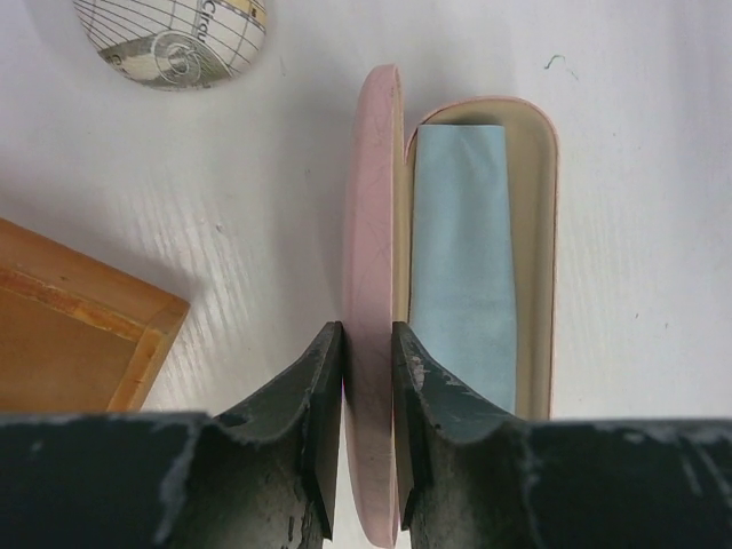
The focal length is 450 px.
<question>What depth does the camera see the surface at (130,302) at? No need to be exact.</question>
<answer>15 cm</answer>
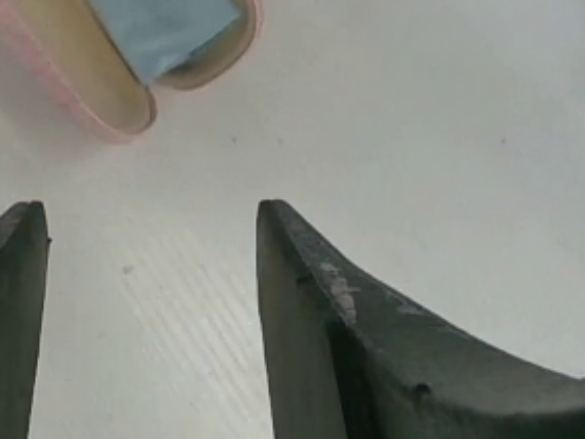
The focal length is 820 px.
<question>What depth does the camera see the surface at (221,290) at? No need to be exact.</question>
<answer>33 cm</answer>
